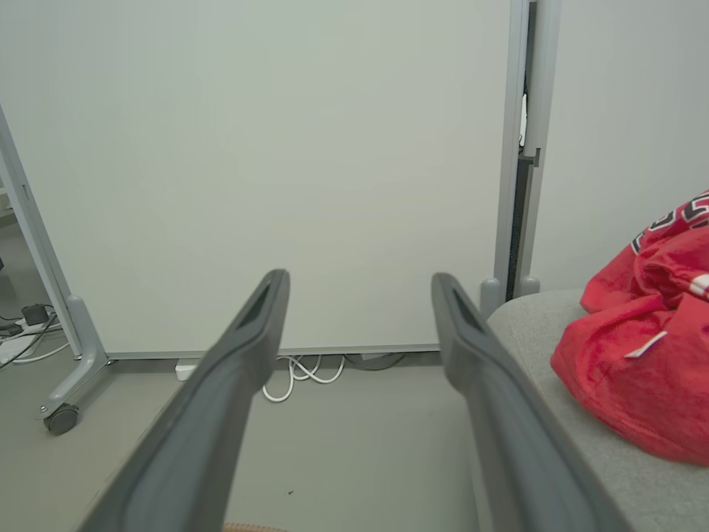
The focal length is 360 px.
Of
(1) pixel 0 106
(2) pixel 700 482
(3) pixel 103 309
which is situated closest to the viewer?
(2) pixel 700 482

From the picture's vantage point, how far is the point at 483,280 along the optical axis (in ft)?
2.486

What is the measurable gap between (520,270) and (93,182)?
0.896 m

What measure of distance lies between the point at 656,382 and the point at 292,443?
25.24 inches

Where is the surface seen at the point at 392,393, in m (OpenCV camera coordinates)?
(0.085, 0.287, 0.813)

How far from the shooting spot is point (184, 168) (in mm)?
707

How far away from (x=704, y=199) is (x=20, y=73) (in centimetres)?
104.6

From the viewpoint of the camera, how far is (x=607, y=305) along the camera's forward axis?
0.328 m

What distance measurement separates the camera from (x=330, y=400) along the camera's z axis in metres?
0.809

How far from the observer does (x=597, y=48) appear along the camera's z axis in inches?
22.19

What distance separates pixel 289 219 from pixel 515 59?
1.633ft

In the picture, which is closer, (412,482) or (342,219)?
(412,482)

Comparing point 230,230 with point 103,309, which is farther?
point 103,309

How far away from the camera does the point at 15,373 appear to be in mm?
999

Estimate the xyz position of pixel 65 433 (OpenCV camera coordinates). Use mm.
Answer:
(-635, 368, 784)

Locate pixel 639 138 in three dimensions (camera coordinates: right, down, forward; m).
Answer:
(0.508, -0.228, 0.613)

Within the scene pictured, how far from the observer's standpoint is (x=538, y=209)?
0.687 m

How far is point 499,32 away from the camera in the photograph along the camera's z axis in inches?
22.53

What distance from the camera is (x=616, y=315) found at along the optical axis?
0.270 m

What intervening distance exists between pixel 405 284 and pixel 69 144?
732 mm

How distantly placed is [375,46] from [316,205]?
11.74 inches

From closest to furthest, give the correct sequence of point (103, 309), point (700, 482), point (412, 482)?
point (700, 482)
point (412, 482)
point (103, 309)
